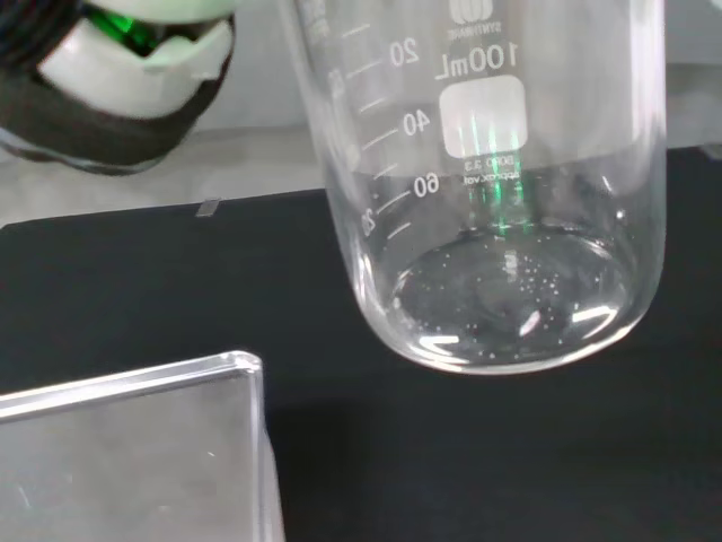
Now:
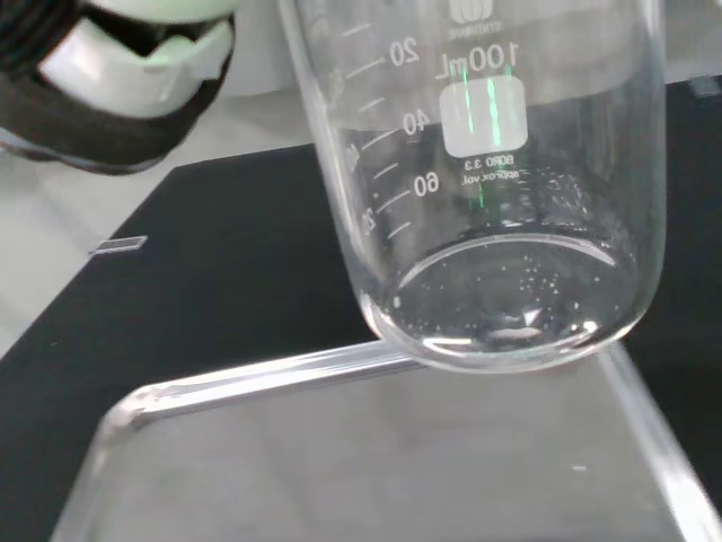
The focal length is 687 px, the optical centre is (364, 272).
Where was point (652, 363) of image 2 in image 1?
[335, 390]
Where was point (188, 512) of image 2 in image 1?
out of view
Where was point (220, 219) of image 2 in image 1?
[33, 274]
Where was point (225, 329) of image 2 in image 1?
[19, 370]
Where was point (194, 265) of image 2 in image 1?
[2, 315]
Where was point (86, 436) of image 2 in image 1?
out of view
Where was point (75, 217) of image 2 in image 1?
out of view
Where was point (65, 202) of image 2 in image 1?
out of view
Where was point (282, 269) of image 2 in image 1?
[79, 319]
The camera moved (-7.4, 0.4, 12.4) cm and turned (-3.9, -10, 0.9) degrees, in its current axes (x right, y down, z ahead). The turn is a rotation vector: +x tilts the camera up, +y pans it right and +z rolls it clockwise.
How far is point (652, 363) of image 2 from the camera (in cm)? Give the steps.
In image 1: (335, 390)
Lens distortion: small
Without the rotation = (335, 390) rotated by (3.9, 10, -0.9) degrees = (457, 342)
Shift in x = 457 - 652 = -195 px
Pixels from centre = 457 - 364 = 93 px
Depth = (focal length * move right - pixels from centre * move ahead) / shift = (687 * (-7.4) - 93 * 12.4) / (-195) = (-5083.8 - 1153.2) / (-195) = -6237 / (-195) = 32.0 cm
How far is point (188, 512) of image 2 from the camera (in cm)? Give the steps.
In image 1: out of view, so can't triangulate
Estimated depth ~ 31.2 cm
